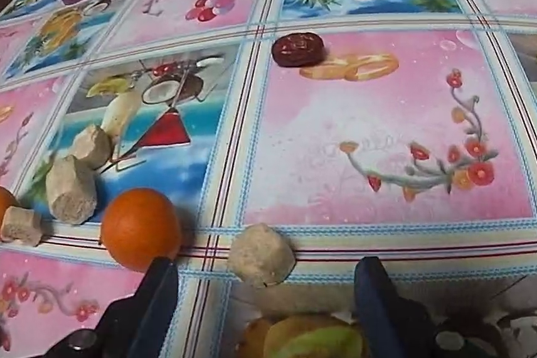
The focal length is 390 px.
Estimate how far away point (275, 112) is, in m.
0.193
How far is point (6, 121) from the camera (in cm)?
26.4
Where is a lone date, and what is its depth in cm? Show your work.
Location: (298, 49)
Edge pixels: (271, 53), (325, 47)
Apparent span = sqrt((325 - 271)**2 + (53 - 47)**2) = 54 px
Actual span ~ 3.0 cm
Depth = focal length * actual span / apparent span = 390 * 3.0 / 54 = 21.7 cm
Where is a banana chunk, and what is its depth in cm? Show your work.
Location: (261, 255)
Edge pixels: (234, 237), (288, 276)
Apparent span = sqrt((288 - 234)**2 + (276 - 237)**2) = 67 px
Actual span ~ 2.4 cm
Depth = focal length * actual span / apparent span = 390 * 2.4 / 67 = 14.0 cm
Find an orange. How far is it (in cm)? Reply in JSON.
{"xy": [141, 228], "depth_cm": 13.4}
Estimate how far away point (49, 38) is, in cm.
34.1
